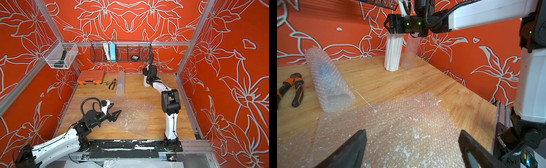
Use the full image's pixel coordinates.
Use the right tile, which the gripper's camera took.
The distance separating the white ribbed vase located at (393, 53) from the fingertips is 17 inches.
